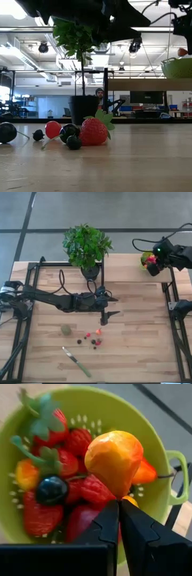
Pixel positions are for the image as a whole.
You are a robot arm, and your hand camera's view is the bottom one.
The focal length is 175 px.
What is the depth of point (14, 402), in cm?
19.4
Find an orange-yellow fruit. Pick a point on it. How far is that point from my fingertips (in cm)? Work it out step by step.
Where the fingertips would meet: pixel (122, 508), depth: about 10.9 cm
Orange-yellow fruit: pixel (114, 459), depth: about 9.1 cm
Forward = object depth - fingertip depth = 9.1 - 10.9 = -1.8 cm
Right of the fingertips: about -0.6 cm
Down from the fingertips: about -2.9 cm
Distance = sqrt(forward^2 + right^2 + down^2) = sqrt((-1.8)^2 + (-0.6)^2 + (-2.9)^2) = 3.5 cm
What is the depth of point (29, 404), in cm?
12.4
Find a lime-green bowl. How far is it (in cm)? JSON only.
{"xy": [0, 453], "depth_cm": 12.4}
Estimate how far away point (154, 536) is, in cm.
6.2
